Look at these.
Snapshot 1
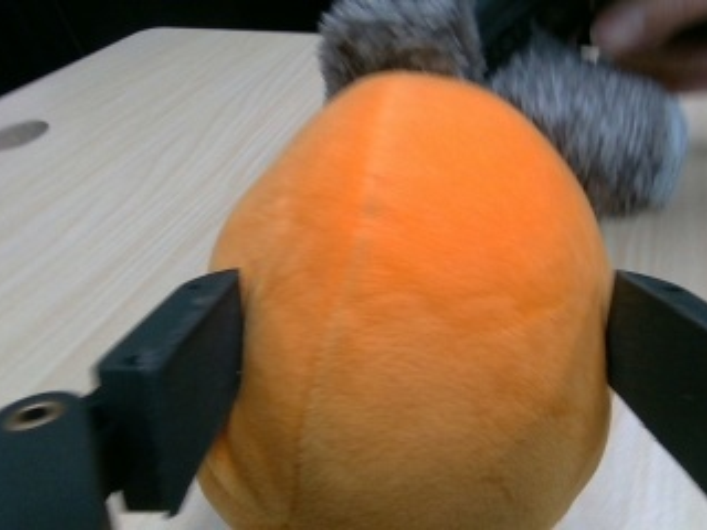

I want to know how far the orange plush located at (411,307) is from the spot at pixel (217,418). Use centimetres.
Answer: ~3.8 centimetres
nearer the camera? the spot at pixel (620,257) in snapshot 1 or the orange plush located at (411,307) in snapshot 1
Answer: the orange plush located at (411,307) in snapshot 1
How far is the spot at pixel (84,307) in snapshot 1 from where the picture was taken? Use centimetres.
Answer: ~24.3 centimetres
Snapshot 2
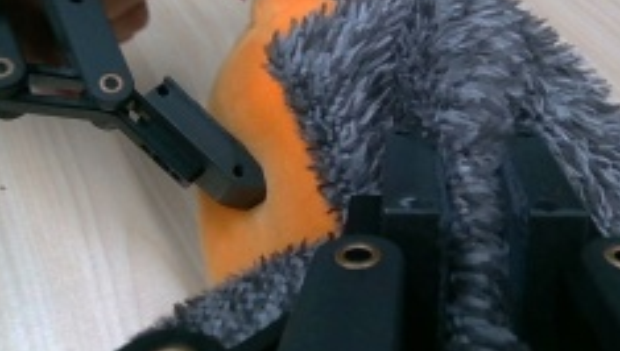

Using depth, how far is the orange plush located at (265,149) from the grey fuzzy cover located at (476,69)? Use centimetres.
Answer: ~5.4 centimetres
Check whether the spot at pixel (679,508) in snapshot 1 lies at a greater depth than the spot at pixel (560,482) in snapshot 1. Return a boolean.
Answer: true
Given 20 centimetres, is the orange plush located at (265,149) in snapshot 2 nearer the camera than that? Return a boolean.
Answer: true
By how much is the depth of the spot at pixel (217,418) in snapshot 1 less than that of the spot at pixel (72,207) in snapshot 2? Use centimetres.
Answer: 16.7 centimetres
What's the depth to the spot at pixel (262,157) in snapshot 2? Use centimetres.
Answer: ~13.8 centimetres
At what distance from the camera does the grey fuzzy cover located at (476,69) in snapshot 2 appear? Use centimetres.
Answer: ~10.7 centimetres
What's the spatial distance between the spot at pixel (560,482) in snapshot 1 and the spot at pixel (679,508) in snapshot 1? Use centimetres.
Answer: ~9.1 centimetres
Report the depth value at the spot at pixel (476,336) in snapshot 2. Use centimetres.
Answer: ~7.8 centimetres
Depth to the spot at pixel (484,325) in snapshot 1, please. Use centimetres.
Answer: ~8.2 centimetres
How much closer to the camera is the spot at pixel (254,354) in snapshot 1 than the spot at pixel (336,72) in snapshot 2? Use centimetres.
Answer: 3.2 centimetres
